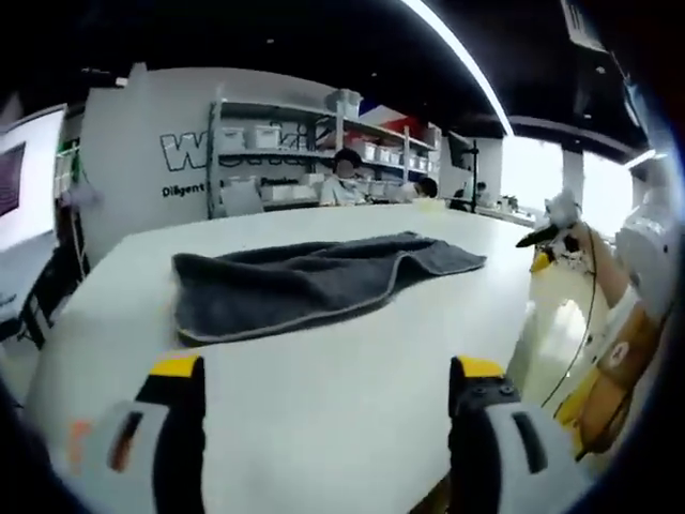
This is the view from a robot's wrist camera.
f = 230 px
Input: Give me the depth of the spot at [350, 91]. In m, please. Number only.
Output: 2.68
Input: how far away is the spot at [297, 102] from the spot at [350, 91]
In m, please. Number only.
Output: 0.82
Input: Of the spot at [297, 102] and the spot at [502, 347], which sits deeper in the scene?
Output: spot at [297, 102]
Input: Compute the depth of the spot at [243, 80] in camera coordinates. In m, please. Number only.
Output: 2.14
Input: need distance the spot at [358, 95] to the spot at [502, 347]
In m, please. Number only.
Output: 3.68
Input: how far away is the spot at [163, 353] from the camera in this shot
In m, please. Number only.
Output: 0.19
